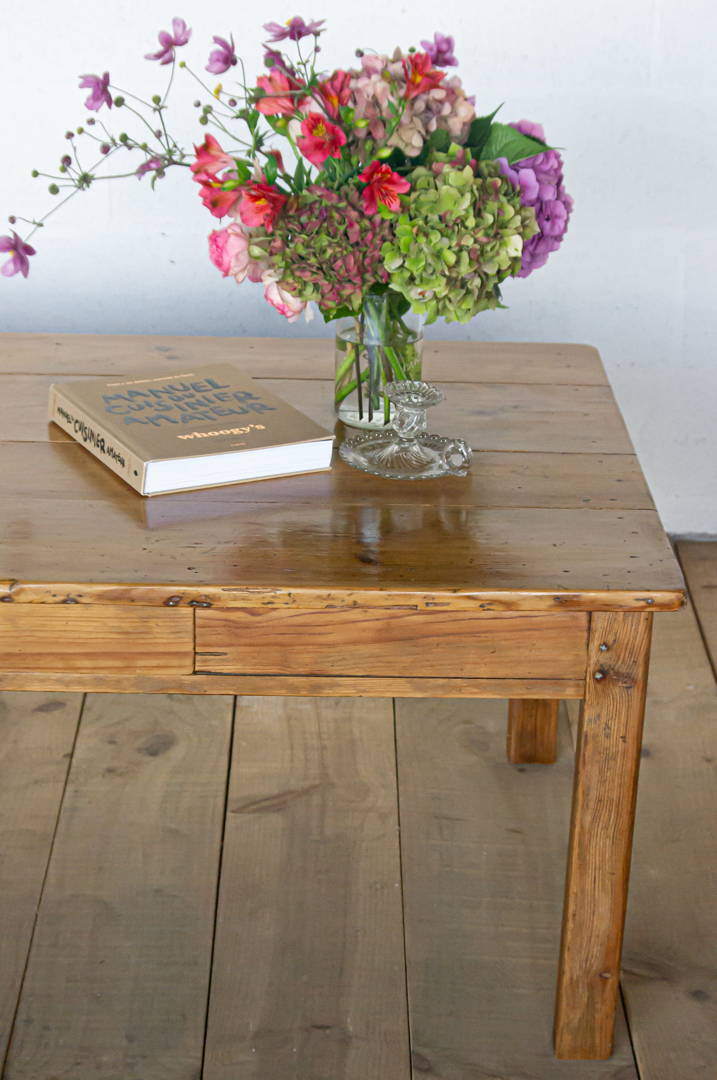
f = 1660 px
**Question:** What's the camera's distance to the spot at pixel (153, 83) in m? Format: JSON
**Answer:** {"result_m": 2.18}

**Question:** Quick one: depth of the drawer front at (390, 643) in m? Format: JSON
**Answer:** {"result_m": 1.41}

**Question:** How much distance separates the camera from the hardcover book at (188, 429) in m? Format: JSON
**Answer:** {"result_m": 1.58}

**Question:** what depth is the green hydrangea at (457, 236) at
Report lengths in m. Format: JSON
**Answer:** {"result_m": 1.48}

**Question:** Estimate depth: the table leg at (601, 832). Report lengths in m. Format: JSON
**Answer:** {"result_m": 1.48}

